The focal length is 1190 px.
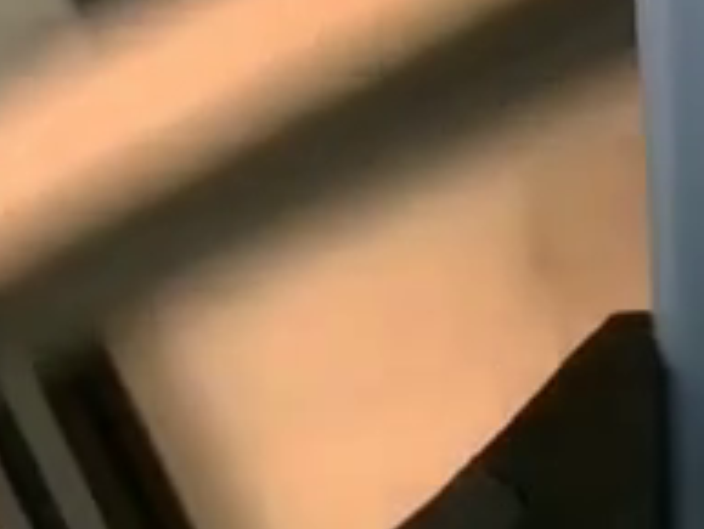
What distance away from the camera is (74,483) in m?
0.243

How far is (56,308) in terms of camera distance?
244mm

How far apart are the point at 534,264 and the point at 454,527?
0.138 metres

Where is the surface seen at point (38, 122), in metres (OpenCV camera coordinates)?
(-0.058, -0.028, 0.243)

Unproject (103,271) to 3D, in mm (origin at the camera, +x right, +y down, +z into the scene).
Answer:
(-45, 1, 239)

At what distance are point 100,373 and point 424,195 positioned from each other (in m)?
0.073

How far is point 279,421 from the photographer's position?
228 mm

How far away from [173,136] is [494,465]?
165 millimetres

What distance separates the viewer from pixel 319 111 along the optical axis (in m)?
0.218

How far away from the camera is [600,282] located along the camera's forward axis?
7.86 inches

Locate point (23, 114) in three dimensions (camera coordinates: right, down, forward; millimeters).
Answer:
(-61, -29, 245)

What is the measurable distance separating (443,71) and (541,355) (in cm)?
5.3

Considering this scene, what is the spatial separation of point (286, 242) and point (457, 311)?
35 millimetres

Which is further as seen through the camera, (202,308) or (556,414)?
(202,308)

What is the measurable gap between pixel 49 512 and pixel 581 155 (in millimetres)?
122

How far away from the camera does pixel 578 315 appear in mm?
202

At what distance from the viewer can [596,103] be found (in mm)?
196

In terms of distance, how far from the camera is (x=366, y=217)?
21.6 cm

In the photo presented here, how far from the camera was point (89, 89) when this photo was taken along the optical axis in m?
0.238
